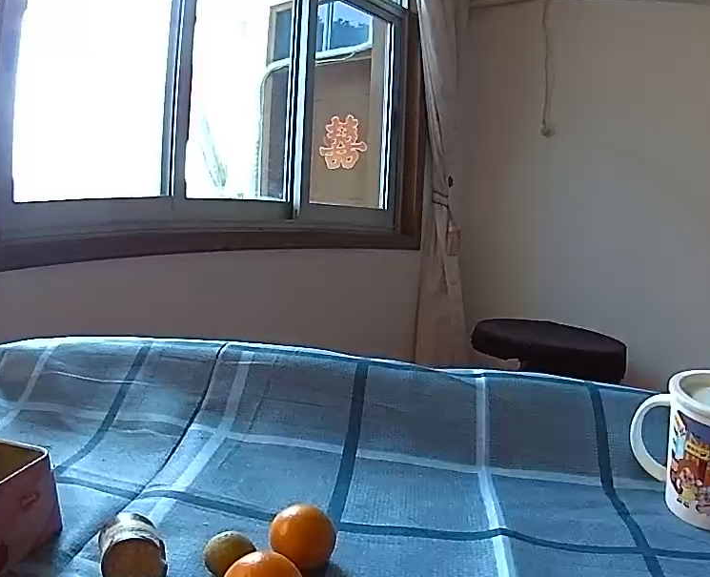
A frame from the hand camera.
Operator: how far away is the surface at x=601, y=356 from the camera in this shot
[meters]
Robot: Roughly 1.94 metres from the viewpoint.
Operator: how far away is the surface at x=231, y=217 from the camera in this shot
[meters]
Robot: Roughly 1.80 metres from the viewpoint.
Operator: how far away is the surface at x=485, y=247 from the camera in this shot
[meters]
Robot: Roughly 2.68 metres from the viewpoint.
Operator: how far away is the surface at x=123, y=357 from the camera in this shot
[meters]
Robot: Roughly 0.52 metres from the viewpoint.
Operator: how far away is the surface at x=213, y=271 from the camera in this shot
[meters]
Robot: Roughly 1.68 metres from the viewpoint.
